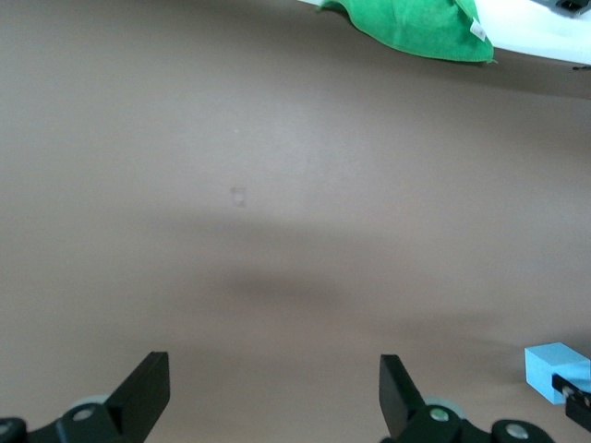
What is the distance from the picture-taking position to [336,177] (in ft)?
1.72

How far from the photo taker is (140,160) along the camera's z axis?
0.51 metres

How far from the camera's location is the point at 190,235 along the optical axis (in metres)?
0.52

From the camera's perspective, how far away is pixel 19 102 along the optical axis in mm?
491

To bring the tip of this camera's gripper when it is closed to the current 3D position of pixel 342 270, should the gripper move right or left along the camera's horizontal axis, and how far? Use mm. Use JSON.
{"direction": "right", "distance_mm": 77}

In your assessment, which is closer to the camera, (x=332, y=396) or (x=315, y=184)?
(x=315, y=184)

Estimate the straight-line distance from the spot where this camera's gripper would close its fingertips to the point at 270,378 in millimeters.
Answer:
434

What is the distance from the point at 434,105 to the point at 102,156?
0.48 meters

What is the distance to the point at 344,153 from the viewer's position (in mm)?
521

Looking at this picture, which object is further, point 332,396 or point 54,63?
point 332,396

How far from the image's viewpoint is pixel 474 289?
55.7 centimetres

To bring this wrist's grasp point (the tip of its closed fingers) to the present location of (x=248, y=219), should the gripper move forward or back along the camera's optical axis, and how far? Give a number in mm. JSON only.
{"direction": "forward", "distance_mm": 362}

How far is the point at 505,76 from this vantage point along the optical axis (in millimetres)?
512

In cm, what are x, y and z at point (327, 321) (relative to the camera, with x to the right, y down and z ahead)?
(4.5, 14.8, 55.2)

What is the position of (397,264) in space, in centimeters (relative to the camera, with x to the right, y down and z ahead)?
(15.1, 5.9, 54.6)

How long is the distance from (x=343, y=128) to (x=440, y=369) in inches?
16.14

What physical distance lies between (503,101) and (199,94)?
0.44 meters

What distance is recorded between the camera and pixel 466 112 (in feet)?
1.70

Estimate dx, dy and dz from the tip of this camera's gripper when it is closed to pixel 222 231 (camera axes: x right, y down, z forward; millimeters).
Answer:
(-102, -54, 362)

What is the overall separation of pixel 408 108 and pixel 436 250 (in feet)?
0.71

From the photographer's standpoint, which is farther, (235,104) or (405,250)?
(405,250)

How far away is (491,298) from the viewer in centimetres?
56.0

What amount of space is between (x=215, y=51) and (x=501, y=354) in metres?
0.64

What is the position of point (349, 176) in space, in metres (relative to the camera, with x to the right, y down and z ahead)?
(0.075, -0.072, 0.526)

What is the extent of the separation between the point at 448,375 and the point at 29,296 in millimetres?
656
